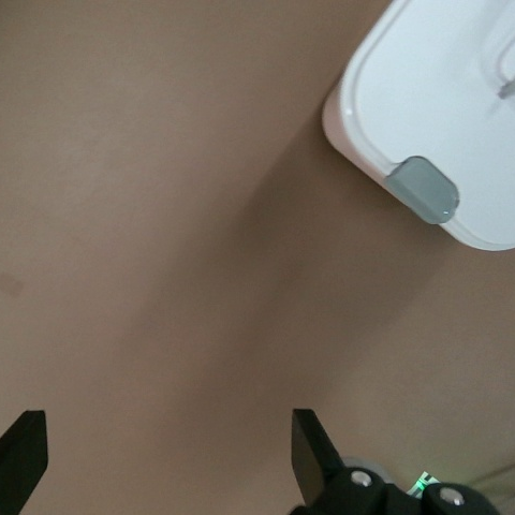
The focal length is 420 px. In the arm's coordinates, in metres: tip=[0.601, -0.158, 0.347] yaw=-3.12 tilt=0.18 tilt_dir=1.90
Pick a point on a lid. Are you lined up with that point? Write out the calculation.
Lid: pixel (427, 74)
Spot straight below the gripper: (171, 238)
Error right in the picture ≈ 0.223 m
Error up in the picture ≈ 0.163 m
Picture right, in the arm's axes = (cos(yaw), sin(yaw)) = (cos(-3.12), sin(-3.12)) = (-1.000, -0.022)
Picture up, in the arm's axes = (-sin(yaw), cos(yaw)) = (0.022, -1.000)
Move = error right × picture right + error up × picture up = 0.223 × (-1.000, -0.022) + 0.163 × (0.022, -1.000) = (-0.219, -0.168) m
Goal = tip + move = (0.601, -0.158) + (-0.219, -0.168) = (0.382, -0.326) m
Distance to move = √((-0.219)² + (-0.168)²) = 0.276 m
Lined up (within 0.02 m)? 0.276 ≥ 0.02, so no
